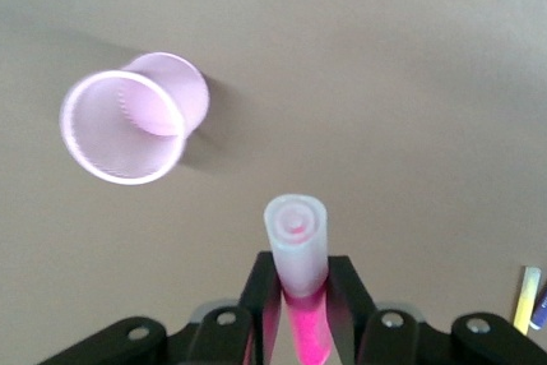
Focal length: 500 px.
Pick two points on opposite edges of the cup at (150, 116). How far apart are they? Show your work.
Physical size ~ 12.4 cm
Endpoints: (68, 148), (209, 94)
Size in pixels = sqrt((209 - 68)**2 + (148 - 94)**2) = 151 px
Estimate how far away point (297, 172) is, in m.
0.489
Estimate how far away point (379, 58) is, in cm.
45.8
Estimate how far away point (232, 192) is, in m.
0.493
